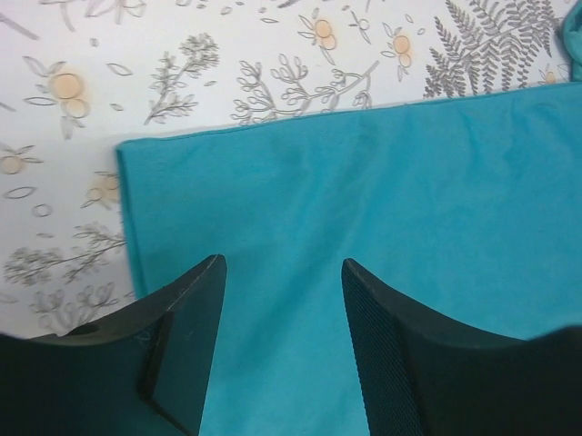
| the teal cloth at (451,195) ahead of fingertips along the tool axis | 10cm |
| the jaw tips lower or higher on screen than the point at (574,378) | higher |
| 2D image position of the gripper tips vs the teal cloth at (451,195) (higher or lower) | lower |
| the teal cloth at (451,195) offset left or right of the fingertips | 12cm to the right |
